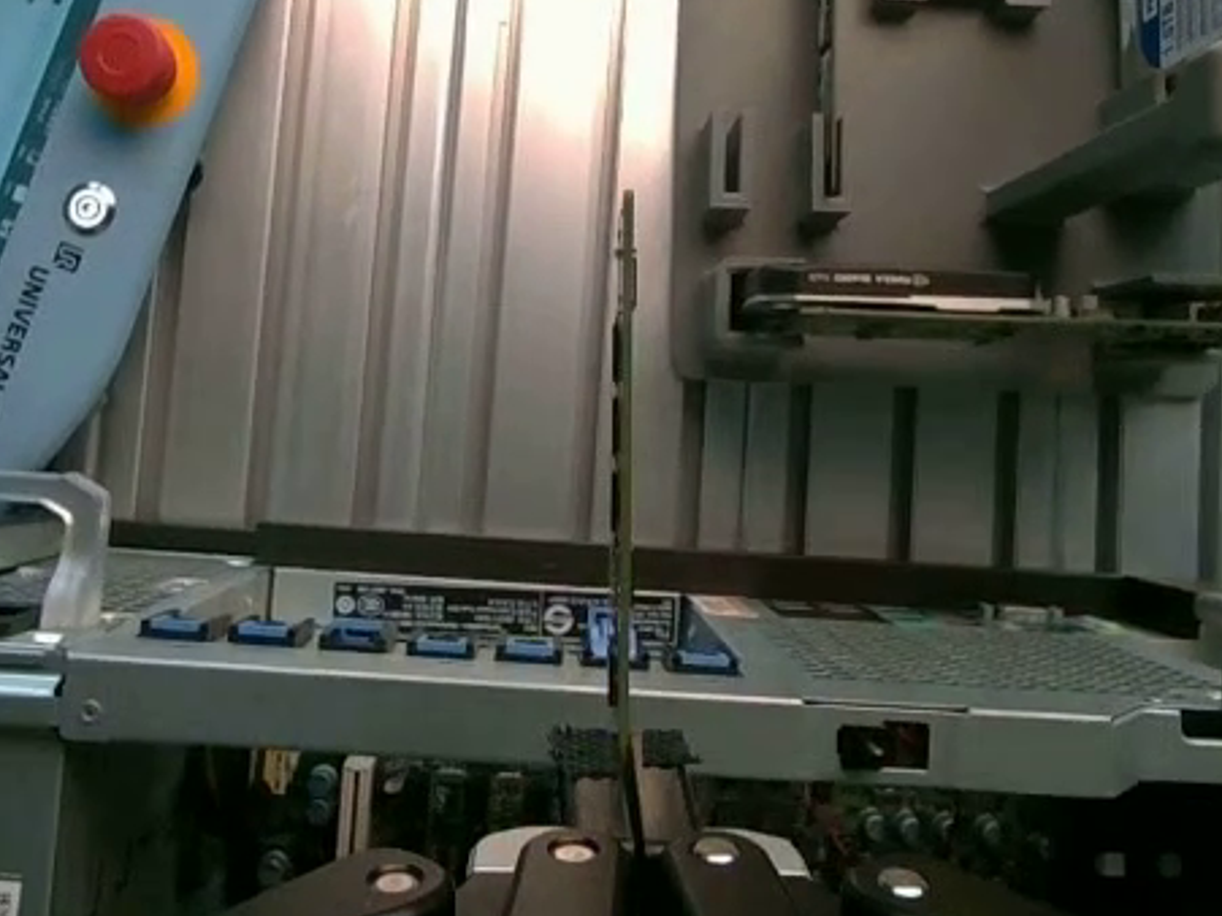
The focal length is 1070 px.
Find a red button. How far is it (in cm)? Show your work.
Location: (125, 52)
Opposite edges: (92, 26), (163, 97)
Size in pixels = sqrt((163 - 92)**2 + (97 - 26)**2) = 100 px
Physical size ~ 3.1 cm
Distance = focal length * physical size / size in pixels = 1070 * 3.1 / 100 = 33.2 cm
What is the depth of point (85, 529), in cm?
25.6
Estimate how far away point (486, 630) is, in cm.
37.4
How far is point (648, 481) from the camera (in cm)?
39.5
